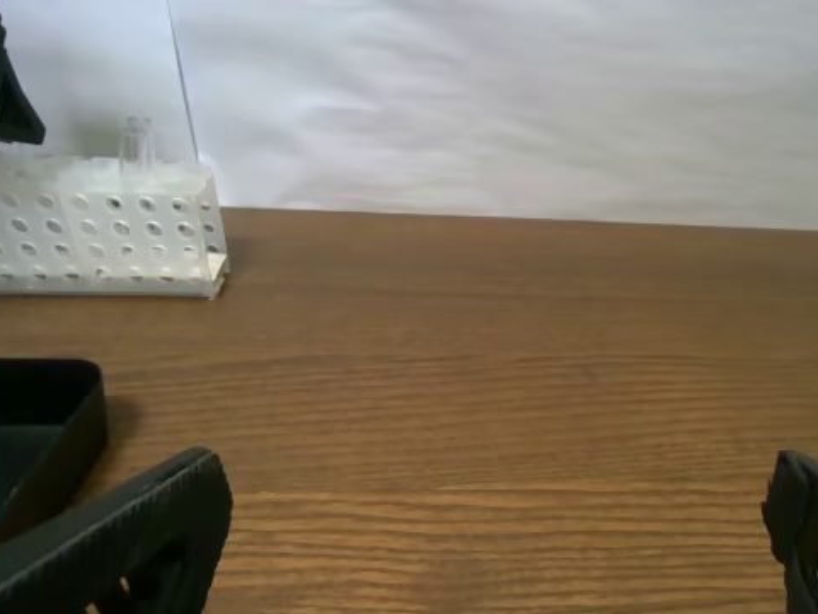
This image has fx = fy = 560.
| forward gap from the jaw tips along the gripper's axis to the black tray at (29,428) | 17 centimeters |
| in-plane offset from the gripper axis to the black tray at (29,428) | left 27 centimeters and down 13 centimeters |
